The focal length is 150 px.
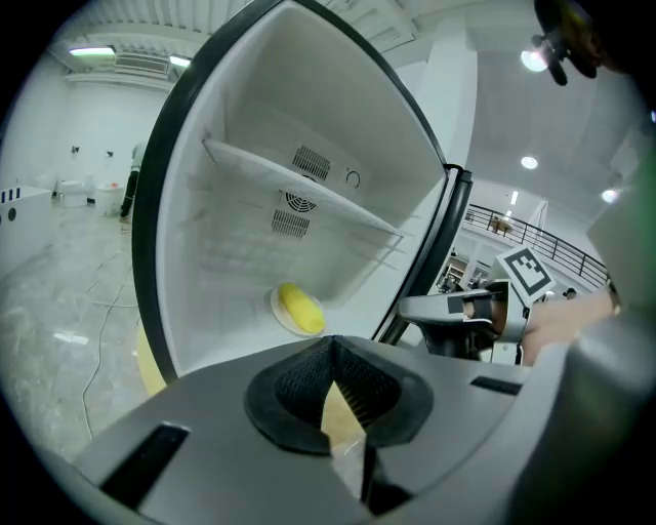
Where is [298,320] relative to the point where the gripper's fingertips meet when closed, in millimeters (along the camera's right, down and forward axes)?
(-68, 60, 176)

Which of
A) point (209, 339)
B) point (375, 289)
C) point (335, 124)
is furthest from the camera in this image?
point (375, 289)

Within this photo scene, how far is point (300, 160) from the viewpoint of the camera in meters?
0.296

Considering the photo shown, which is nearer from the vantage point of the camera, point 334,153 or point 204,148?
point 204,148

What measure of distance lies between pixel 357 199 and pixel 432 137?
247 mm

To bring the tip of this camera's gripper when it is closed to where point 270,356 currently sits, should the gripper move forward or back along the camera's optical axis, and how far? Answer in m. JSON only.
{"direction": "back", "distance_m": 0.038}

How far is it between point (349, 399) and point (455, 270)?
22.364ft

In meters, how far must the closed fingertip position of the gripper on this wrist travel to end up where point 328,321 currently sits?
0.266

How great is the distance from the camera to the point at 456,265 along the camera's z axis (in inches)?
194.58

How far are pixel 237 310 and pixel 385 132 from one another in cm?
42.9

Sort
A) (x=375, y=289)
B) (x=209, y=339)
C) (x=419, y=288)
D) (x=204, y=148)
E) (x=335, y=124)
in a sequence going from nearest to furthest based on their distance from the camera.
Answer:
1. (x=204, y=148)
2. (x=209, y=339)
3. (x=335, y=124)
4. (x=419, y=288)
5. (x=375, y=289)

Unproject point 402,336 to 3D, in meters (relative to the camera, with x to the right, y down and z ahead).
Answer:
(0.184, 0.190, 0.350)

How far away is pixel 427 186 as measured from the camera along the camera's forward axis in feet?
0.926

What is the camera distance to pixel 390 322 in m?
0.342

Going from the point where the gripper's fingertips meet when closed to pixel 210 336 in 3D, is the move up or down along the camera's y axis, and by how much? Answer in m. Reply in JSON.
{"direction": "down", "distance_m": 0.061}

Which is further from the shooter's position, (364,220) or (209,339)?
(364,220)

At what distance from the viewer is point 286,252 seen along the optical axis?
0.372 meters

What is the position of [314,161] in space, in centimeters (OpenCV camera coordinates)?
(-3.5, -22.7, 31.2)

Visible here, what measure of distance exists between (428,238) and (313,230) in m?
0.271

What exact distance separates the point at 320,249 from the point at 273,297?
176 millimetres

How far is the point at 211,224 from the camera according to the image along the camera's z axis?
0.824ft

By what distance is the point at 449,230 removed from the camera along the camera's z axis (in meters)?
0.269

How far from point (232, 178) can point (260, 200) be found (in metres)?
0.070

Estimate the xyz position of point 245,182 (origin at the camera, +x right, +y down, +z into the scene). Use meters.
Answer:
(-0.161, -0.153, 0.255)

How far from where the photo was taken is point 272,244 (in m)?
0.343

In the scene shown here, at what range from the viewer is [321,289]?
47.2 centimetres

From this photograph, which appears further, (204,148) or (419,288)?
(419,288)
